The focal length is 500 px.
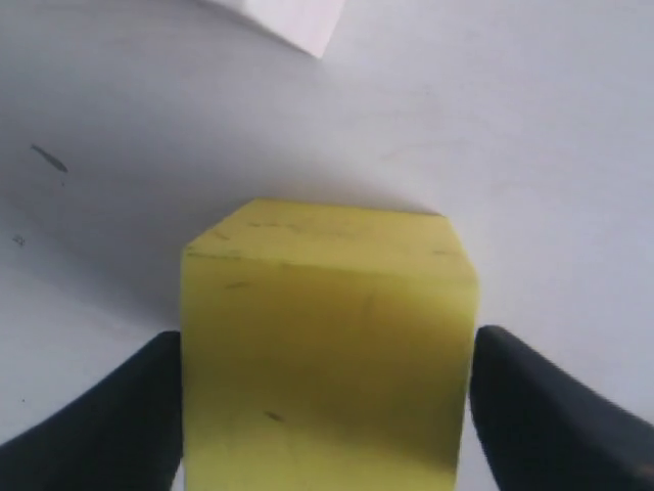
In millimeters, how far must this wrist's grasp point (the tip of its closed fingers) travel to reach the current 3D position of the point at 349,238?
31

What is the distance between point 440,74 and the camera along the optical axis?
0.15 metres

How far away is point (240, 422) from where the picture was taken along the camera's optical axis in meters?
0.11

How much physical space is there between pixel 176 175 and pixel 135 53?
0.128 feet

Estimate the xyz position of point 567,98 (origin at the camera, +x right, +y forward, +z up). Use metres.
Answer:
(0.068, 0.144, 0.036)

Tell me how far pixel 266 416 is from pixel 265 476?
0.049 ft

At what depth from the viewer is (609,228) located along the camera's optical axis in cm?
15.0

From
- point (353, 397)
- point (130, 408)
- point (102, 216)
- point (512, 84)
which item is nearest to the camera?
point (130, 408)

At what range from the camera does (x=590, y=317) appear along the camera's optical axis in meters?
0.16

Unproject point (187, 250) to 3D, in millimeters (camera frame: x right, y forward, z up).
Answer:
(-29, 105, -5)

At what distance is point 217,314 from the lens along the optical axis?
4.16 inches

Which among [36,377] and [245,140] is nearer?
[245,140]

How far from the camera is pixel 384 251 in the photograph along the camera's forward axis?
113mm

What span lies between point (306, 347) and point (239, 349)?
0.047 ft

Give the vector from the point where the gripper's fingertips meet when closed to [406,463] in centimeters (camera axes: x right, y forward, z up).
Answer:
(1.5, -1.3, -1.6)

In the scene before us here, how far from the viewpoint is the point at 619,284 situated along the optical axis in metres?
0.15

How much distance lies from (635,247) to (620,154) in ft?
0.09

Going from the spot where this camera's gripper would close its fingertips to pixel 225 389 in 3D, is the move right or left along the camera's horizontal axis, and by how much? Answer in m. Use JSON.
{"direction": "left", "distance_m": 0.023}

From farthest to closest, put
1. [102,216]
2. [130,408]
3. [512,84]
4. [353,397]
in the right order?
1. [102,216]
2. [512,84]
3. [353,397]
4. [130,408]

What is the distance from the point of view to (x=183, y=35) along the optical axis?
15.4 cm

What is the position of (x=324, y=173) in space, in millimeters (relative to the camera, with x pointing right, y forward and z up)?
(0, 158, 17)

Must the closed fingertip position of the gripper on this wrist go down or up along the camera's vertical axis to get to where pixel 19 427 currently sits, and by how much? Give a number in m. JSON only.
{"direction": "down", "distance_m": 0.044}

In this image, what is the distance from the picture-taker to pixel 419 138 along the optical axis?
152mm

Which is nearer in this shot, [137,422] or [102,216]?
[137,422]

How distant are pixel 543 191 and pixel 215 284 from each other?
10.1 cm

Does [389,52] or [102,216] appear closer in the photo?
[389,52]

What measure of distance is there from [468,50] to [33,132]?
0.14 meters
